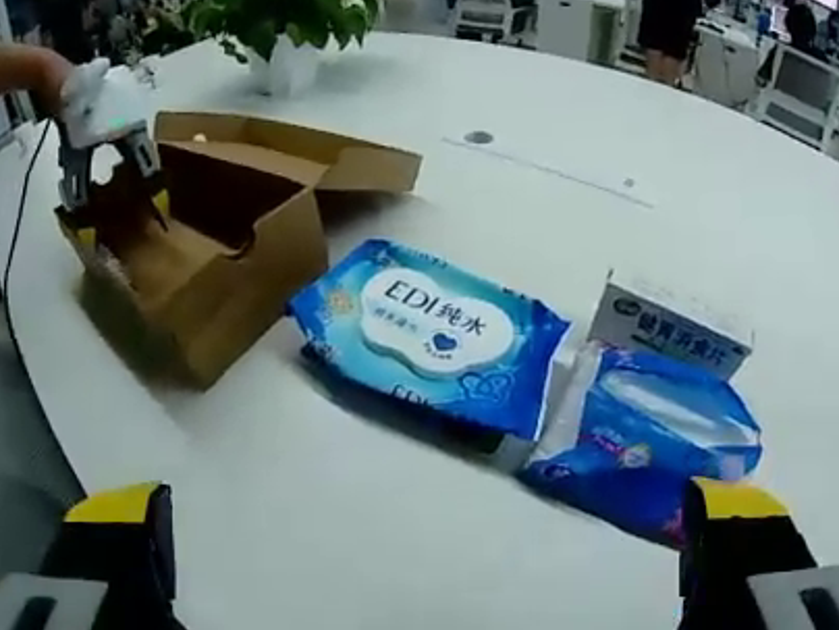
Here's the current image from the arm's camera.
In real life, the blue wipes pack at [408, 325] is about 17.6 cm long.
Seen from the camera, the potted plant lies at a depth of 61.7 cm.
